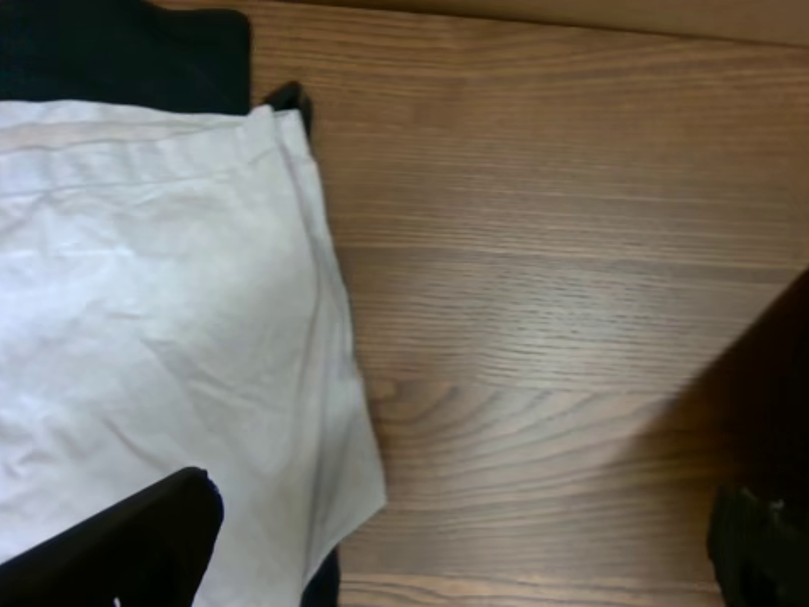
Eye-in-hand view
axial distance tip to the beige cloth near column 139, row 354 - 20.4 cm
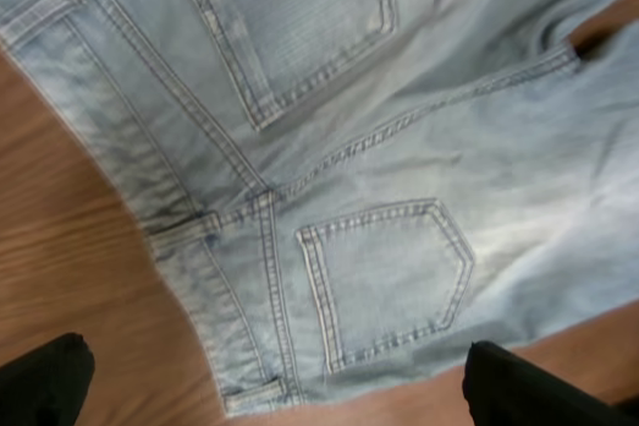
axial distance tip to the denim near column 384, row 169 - 20.5 cm
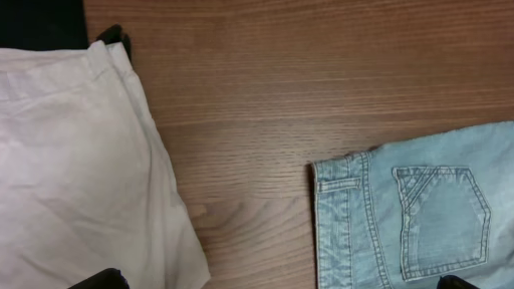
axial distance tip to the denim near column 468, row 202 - 27.8 cm
